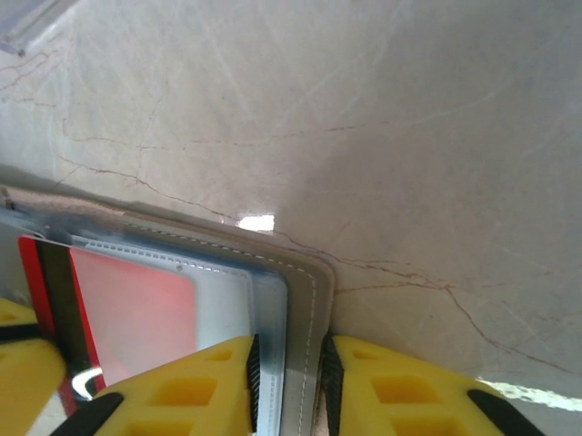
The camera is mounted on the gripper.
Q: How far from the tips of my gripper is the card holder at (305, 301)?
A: roughly 17 mm
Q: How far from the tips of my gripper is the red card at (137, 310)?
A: roughly 49 mm
